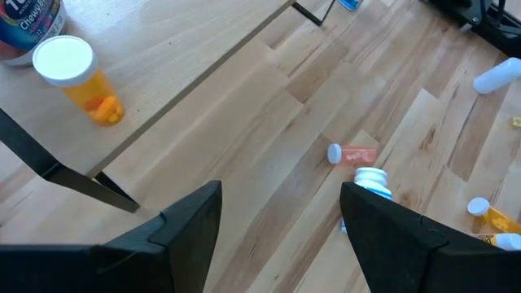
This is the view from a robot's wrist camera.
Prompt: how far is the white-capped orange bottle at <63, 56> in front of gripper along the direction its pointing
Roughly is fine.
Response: 0.04m

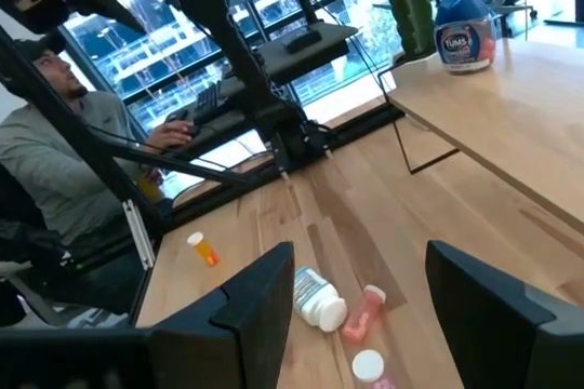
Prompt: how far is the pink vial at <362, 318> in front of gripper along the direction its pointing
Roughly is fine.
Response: 0.23m

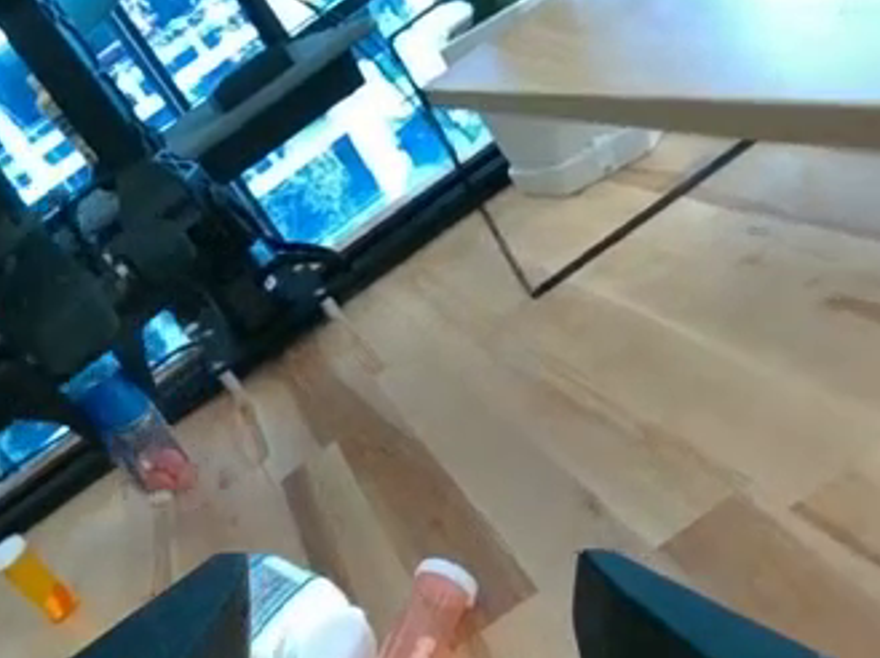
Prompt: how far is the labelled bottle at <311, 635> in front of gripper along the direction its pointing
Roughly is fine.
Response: 0.21m

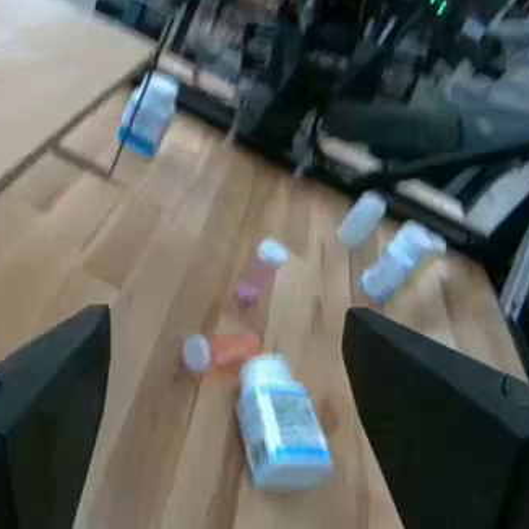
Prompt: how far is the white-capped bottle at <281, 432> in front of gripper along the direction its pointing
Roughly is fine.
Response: 0.19m

